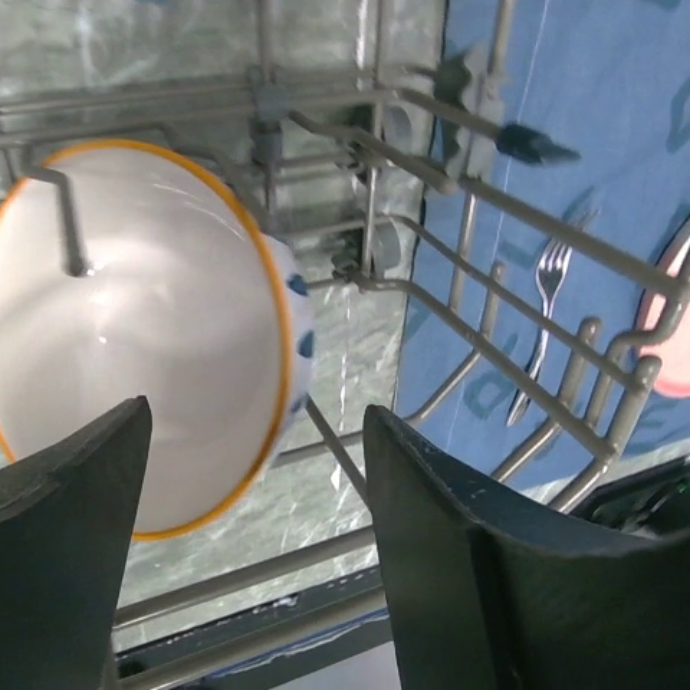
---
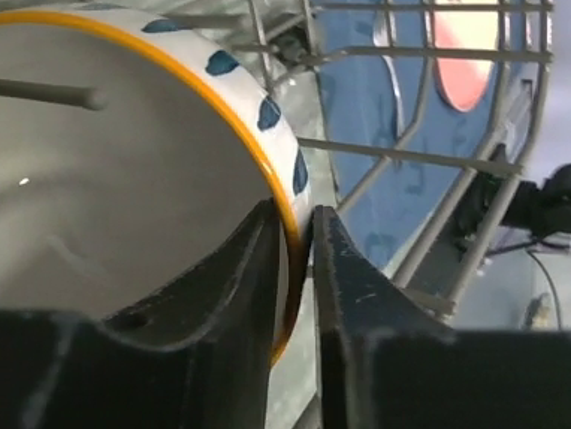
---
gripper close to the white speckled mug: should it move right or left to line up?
left
